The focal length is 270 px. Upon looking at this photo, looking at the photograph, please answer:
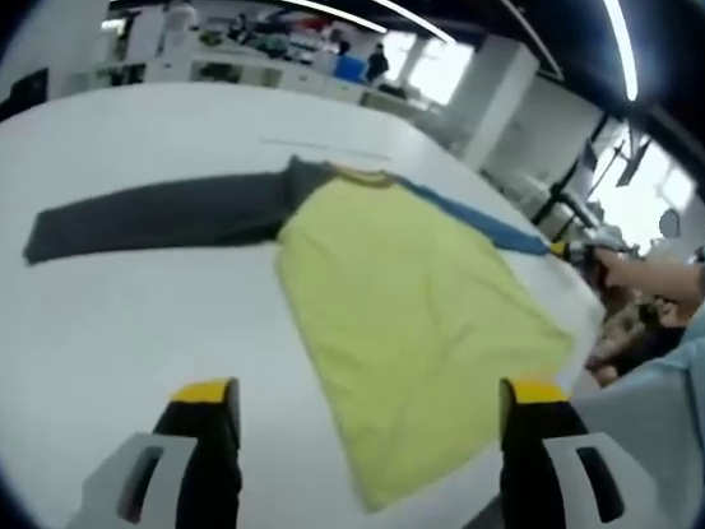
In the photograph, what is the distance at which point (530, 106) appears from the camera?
3515 millimetres

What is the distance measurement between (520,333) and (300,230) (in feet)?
0.97

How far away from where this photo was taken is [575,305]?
42.2 centimetres

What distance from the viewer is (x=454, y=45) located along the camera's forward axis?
3742 millimetres

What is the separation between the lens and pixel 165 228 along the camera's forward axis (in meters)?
0.22

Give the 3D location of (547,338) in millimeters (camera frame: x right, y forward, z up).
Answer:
(275, 301, -105)

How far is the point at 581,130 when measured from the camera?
9.381 feet

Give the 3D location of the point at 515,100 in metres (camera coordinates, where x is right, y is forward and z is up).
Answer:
(2.691, 3.319, 2.792)

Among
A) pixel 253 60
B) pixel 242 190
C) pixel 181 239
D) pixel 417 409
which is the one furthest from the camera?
pixel 253 60

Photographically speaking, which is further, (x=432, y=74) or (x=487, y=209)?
(x=432, y=74)

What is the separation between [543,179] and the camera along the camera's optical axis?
103.67 inches

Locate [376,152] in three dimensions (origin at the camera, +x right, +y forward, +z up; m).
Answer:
(0.054, 0.594, 0.262)

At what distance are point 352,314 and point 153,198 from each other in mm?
257

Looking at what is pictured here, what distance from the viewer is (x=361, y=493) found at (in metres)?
0.12

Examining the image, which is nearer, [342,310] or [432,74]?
[342,310]

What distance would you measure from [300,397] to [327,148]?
1.535 ft

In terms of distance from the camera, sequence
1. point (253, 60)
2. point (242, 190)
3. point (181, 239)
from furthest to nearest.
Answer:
1. point (253, 60)
2. point (242, 190)
3. point (181, 239)

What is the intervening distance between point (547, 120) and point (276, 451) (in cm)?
539.6

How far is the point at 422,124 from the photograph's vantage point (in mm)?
2783

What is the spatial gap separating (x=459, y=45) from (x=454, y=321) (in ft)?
19.06

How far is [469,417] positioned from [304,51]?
6.16 meters

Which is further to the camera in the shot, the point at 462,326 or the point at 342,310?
the point at 462,326

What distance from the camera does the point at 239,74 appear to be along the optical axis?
3494 millimetres
